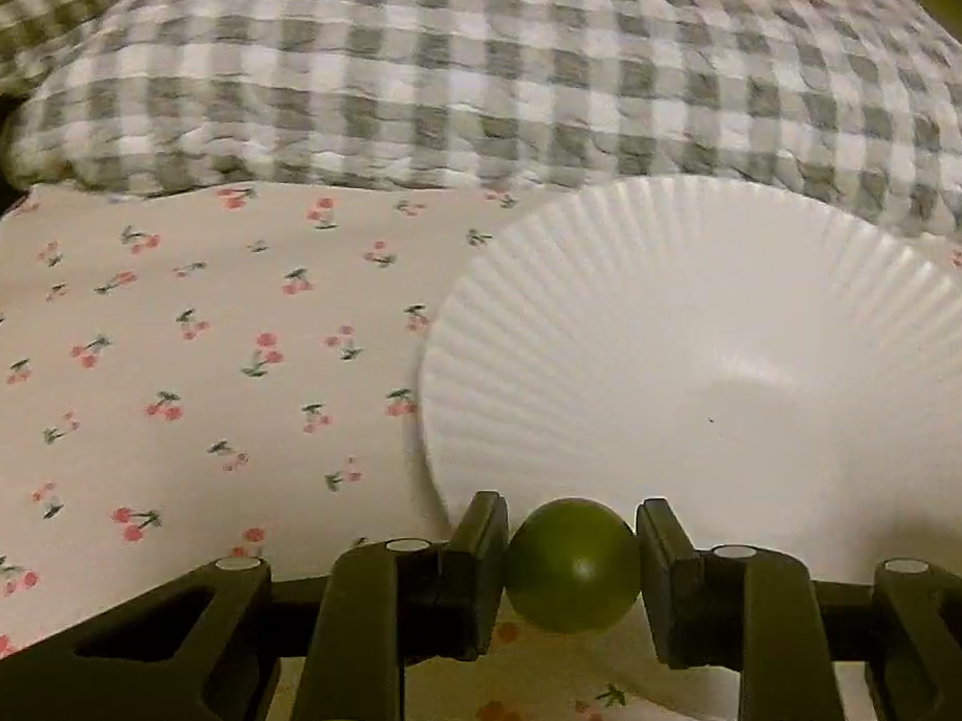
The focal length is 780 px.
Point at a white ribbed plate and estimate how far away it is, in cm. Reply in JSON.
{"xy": [594, 290], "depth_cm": 26.9}
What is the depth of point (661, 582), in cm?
11.4
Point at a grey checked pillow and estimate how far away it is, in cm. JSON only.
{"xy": [489, 60], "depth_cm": 32.1}
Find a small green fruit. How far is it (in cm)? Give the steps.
Pixel: (573, 564)
Opposite edges: (572, 498), (572, 634)
Span in the image = 634 - 498 = 136 px
Real span ≈ 2.5 cm
Depth = focal length · real span / span in the image = 780 · 2.5 / 136 = 14.3 cm
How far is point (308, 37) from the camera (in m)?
0.306
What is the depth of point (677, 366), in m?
0.273
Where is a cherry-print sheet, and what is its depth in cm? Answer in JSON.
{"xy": [122, 353], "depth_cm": 25.3}
